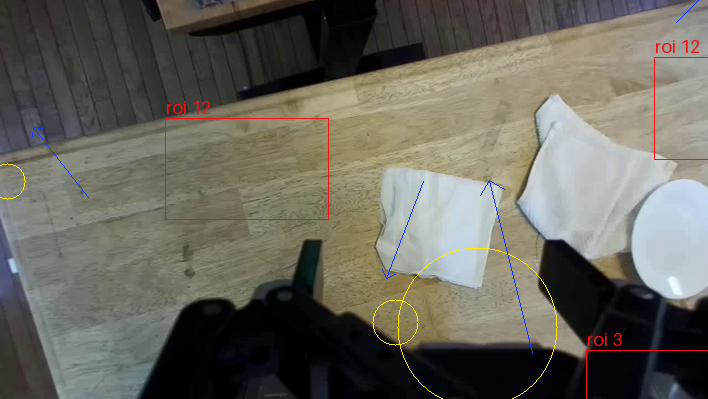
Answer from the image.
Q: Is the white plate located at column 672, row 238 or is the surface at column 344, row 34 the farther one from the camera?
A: The surface at column 344, row 34.
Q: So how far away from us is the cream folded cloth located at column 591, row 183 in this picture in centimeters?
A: Roughly 56.6 centimetres.
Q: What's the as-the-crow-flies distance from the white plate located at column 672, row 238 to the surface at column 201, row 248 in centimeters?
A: Roughly 65.4 centimetres.
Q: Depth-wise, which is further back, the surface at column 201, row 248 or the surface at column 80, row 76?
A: The surface at column 80, row 76.
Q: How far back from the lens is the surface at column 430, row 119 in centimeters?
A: Roughly 55.1 centimetres.
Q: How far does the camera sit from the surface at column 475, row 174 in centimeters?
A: Roughly 56.0 centimetres.
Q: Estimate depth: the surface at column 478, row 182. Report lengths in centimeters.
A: Roughly 55.9 centimetres.
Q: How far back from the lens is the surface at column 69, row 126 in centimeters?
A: Roughly 134.4 centimetres.
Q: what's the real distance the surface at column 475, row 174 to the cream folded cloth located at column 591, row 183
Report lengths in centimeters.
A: Roughly 16.3 centimetres.
